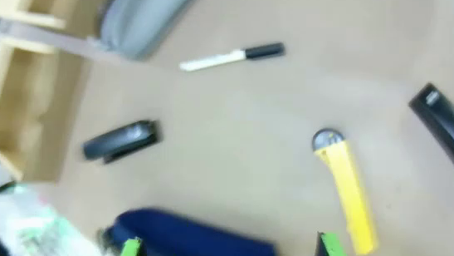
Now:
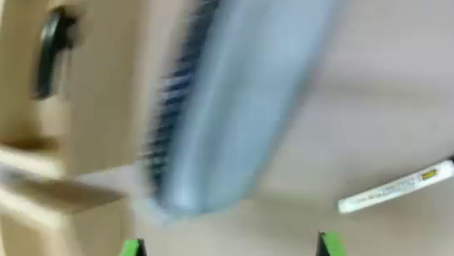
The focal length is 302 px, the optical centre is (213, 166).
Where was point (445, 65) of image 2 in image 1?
[264, 11]
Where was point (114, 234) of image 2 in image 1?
[76, 75]
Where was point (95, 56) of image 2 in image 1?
out of view
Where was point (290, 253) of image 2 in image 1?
[159, 94]
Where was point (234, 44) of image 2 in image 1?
out of view
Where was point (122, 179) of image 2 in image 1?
[94, 52]
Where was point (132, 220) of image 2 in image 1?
[89, 75]
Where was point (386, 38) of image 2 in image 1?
out of view
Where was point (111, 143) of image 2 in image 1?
[97, 26]
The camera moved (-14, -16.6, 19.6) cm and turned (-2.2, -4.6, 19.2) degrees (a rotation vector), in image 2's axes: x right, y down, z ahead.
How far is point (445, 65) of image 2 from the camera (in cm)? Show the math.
Match in image 1: (264, 11)
Lens distortion: too large to triangulate
Depth ≈ 15.9 cm
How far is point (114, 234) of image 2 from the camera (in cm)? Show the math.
Match in image 1: (76, 75)
Lens distortion: too large to triangulate
Depth ≈ 29.4 cm
